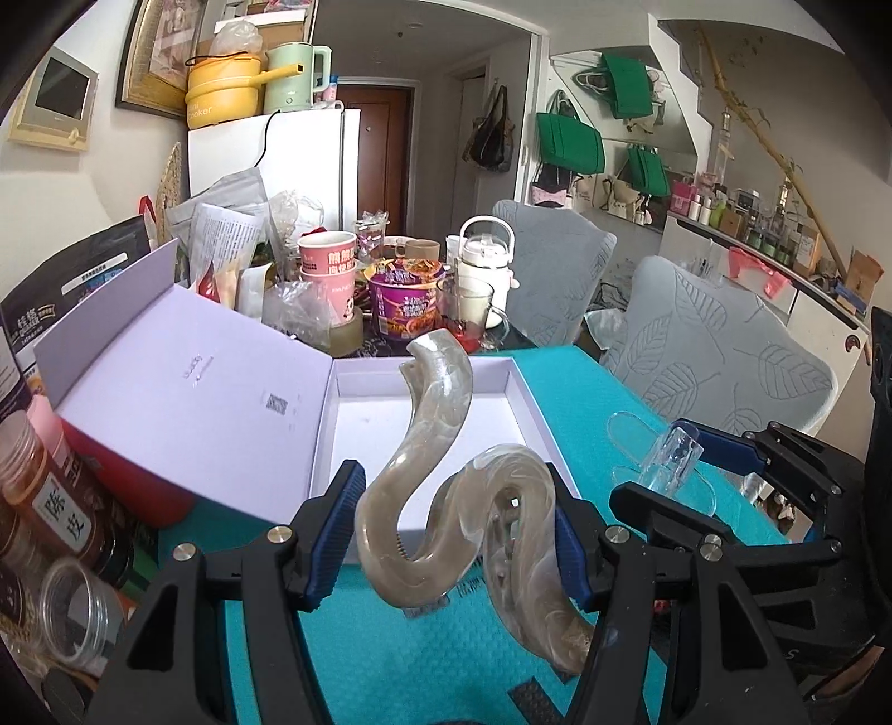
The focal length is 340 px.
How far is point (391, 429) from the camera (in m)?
0.362
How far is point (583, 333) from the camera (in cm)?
171.5
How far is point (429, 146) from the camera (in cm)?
279.7
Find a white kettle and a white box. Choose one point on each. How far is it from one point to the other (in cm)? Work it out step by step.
White kettle: pixel (484, 257), depth: about 50.7 cm
White box: pixel (156, 373), depth: about 20.1 cm
Gap across the image: about 34.4 cm
Depth gap = 50.7 - 20.1 = 30.6 cm
Total distance = sqrt(gap across the image^2 + depth gap^2) = sqrt(34.4^2 + 30.6^2) = 46.0 cm
